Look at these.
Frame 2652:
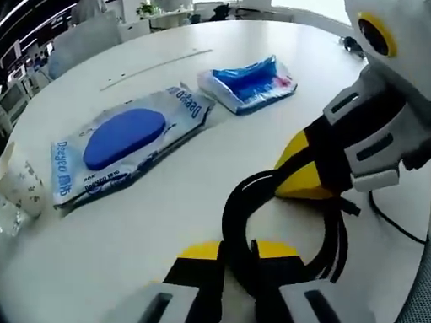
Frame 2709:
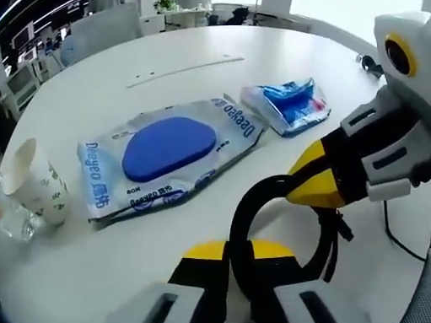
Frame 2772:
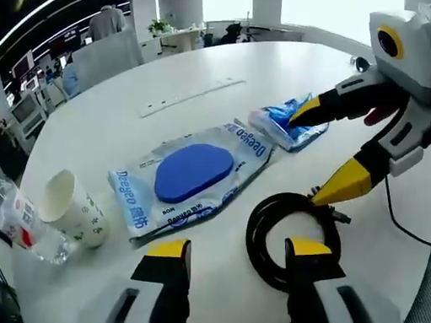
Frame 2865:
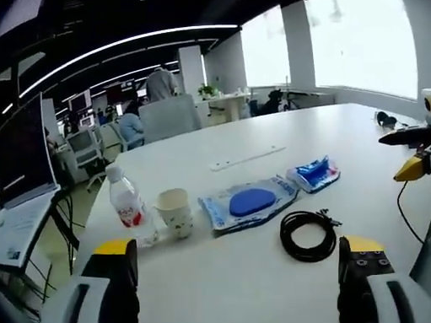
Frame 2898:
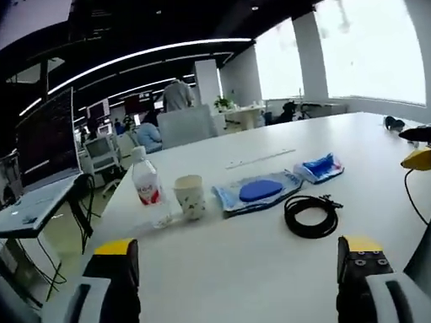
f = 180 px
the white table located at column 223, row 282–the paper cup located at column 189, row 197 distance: 0.183 m
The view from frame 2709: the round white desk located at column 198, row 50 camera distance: 0.446 m
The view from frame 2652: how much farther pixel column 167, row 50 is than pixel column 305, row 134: 0.300 m
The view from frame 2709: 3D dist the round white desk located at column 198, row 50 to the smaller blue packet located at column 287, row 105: 0.355 m
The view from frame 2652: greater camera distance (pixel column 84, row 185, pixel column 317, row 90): Pixel column 317, row 90
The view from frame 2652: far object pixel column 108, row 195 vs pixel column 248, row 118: Pixel column 248, row 118
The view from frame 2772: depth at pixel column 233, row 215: 0.193 m
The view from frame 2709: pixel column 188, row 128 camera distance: 0.208 m
